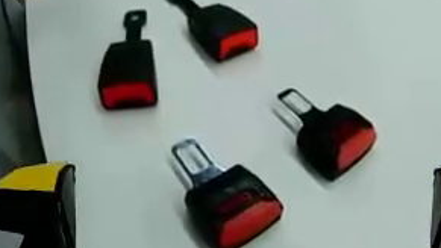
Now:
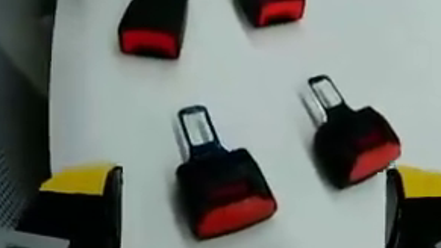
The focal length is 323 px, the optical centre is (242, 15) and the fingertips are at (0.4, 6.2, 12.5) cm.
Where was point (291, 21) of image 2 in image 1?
[249, 50]
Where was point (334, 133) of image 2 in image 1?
[312, 134]
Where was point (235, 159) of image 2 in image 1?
[233, 176]
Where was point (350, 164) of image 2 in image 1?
[335, 156]
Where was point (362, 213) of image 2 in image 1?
[358, 197]
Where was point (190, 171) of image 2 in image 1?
[196, 197]
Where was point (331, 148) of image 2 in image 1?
[314, 148]
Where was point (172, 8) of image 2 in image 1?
[140, 60]
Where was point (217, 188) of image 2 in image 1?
[225, 204]
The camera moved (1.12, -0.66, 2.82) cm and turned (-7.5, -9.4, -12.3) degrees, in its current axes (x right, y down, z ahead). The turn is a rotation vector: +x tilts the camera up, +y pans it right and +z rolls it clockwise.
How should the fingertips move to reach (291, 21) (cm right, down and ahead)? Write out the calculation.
Same point in image 1: (249, 50)
Lens distortion: small
Without the rotation = (249, 50) rotated by (7.5, 9.4, 12.3) degrees = (299, 14)
Parallax in x = 299 - 291 = 8 px, too small to triangulate
Estimated depth ≈ 31.3 cm
Right of the camera ≈ 4.9 cm
Down from the camera ≈ 0.6 cm
Offset = (right, down, depth) - fingertips = (4.9, 0.6, 31.3) - (0.4, 6.2, 12.5) = (4.5, -5.6, 18.8) cm
Between the fingers? no
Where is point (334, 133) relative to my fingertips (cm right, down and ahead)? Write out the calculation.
Same point in image 1: (312, 134)
Lens distortion: large, but it has little effect on this depth
Without the rotation = (312, 134) rotated by (7.5, 9.4, 12.3) degrees = (342, 110)
Parallax in y = 110 - 133 = -23 px
Pixels from centre = 110 - 15 = 95 px
Depth = (focal length · move down - pixels from centre · move ahead) / parallax = (323 · (-0.66) - 95 · 2.82) / (-23) = (-213.18 - 267.9) / (-23) = -481.08 / (-23) = 20.9 cm
Right of the camera ≈ 6.5 cm
Down from the camera ≈ 8.3 cm
Offset = (right, down, depth) - fingertips = (6.5, 8.3, 20.9) - (0.4, 6.2, 12.5) = (6.1, 2.1, 8.4) cm
Between the fingers? no
